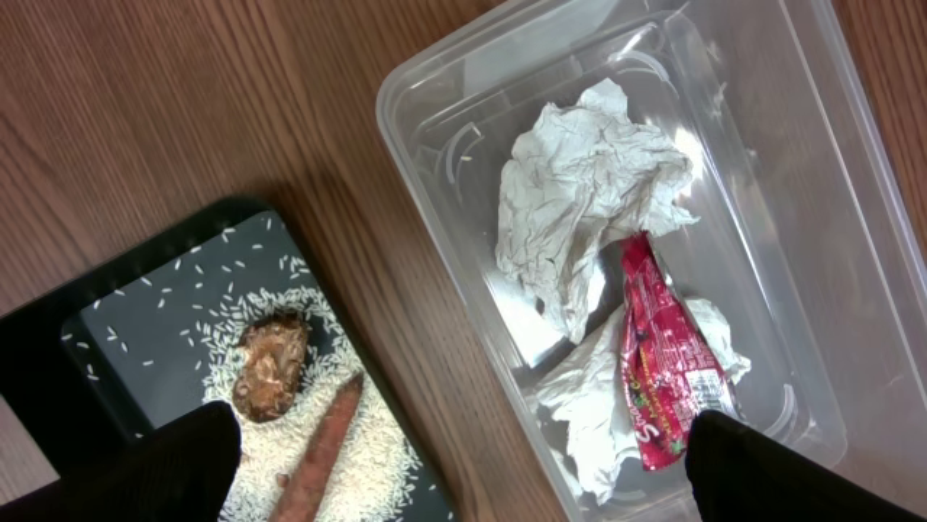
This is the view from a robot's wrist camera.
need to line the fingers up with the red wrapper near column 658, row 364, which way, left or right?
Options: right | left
right
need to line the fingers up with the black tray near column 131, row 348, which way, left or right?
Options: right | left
left
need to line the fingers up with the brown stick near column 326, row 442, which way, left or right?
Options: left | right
left
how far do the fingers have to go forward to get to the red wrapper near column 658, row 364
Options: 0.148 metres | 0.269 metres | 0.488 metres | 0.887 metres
0.148 metres
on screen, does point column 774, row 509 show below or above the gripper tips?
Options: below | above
below
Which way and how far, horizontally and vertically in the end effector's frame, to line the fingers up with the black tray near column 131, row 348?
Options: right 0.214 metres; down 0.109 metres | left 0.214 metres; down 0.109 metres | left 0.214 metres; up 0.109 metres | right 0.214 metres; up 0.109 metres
left 0.214 metres; down 0.109 metres
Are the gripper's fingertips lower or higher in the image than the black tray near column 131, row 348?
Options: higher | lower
lower
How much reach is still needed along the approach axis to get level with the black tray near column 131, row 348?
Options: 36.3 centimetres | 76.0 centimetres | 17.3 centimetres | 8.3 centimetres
17.3 centimetres
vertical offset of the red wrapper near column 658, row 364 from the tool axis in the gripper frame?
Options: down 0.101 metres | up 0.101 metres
down 0.101 metres
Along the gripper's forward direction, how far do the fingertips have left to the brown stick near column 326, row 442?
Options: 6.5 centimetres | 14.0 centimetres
14.0 centimetres
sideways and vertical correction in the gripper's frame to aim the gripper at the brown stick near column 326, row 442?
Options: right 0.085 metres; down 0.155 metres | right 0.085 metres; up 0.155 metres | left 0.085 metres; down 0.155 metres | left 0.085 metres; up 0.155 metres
left 0.085 metres; down 0.155 metres
